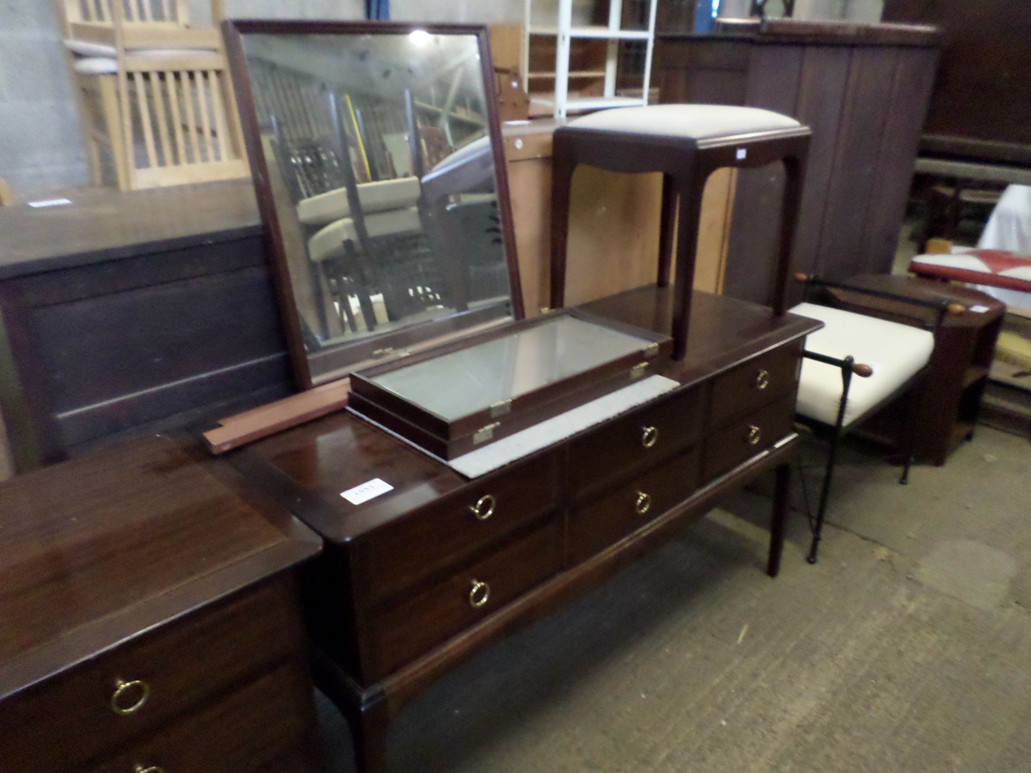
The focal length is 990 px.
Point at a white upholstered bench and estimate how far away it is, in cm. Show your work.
Position in the image: (865, 360)
Edge pixels: (812, 562), (879, 292)
Size in pixels = √((879 - 812)² + (562 - 292)²) = 278 px
True size ≈ 73.1 cm
Depth = focal length · true size / size in pixels = 990 · 73.1 / 278 = 260.3 cm
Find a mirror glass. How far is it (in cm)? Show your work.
Position in the image: (378, 186)
Edge pixels: (354, 34), (406, 347)
Size in pixels = √((406 - 354)² + (347 - 34)²) = 317 px
True size ≈ 57.8 cm
Depth = focal length · true size / size in pixels = 990 · 57.8 / 317 = 180.5 cm
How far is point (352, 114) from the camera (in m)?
1.754
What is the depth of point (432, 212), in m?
1.909
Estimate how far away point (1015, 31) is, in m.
3.452
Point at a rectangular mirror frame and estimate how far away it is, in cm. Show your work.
Position in the image: (269, 204)
Edge pixels: (319, 22), (399, 347)
Size in pixels = √((399 - 319)² + (347 - 22)²) = 335 px
True size ≈ 57.3 cm
Depth = focal length · true size / size in pixels = 990 · 57.3 / 335 = 169.3 cm
